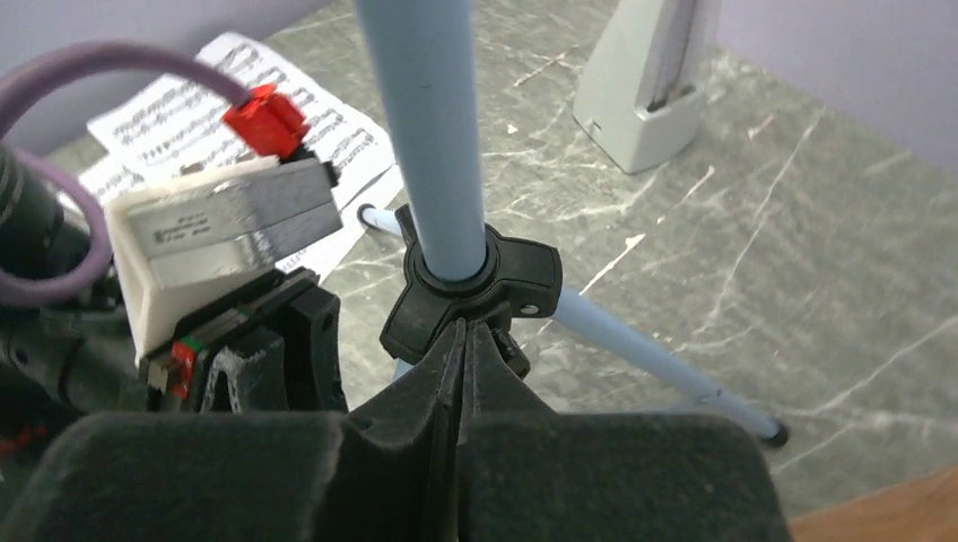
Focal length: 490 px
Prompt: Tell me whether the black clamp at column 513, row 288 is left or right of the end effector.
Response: Right

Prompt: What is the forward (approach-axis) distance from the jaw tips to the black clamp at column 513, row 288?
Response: 18 mm

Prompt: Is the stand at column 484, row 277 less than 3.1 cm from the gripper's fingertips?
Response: Yes

